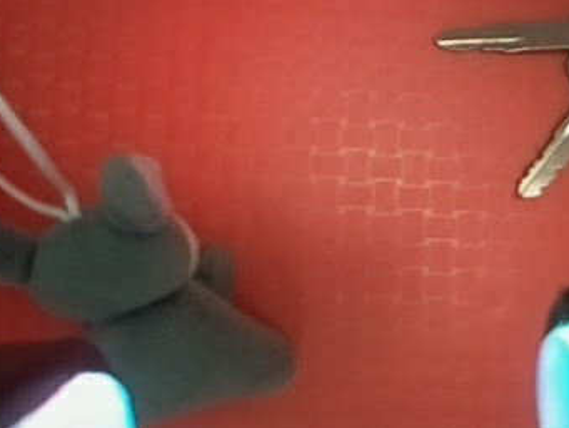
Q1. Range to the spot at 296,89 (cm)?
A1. 15.4 cm.

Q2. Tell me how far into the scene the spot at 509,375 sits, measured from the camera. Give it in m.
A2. The camera is 0.155 m from the spot at 509,375.

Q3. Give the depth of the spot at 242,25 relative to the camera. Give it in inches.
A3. Looks like 6.0 in.

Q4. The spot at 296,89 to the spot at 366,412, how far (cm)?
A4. Straight line: 9.3 cm.

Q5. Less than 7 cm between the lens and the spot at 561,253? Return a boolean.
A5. False

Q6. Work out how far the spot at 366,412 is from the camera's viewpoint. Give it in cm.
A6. Around 15.5 cm.

